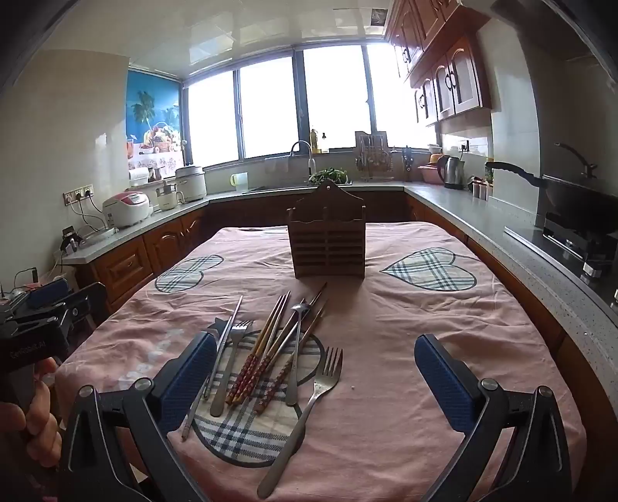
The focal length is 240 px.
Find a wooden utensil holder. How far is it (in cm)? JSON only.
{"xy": [325, 222], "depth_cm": 43.0}
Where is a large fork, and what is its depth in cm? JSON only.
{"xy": [329, 368], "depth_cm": 26.1}
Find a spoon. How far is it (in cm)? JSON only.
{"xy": [301, 307], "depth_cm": 36.2}
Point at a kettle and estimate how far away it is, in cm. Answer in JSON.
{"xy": [451, 178], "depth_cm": 133.8}
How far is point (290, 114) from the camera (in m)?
1.991
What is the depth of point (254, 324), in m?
0.350
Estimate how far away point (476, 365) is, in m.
0.220
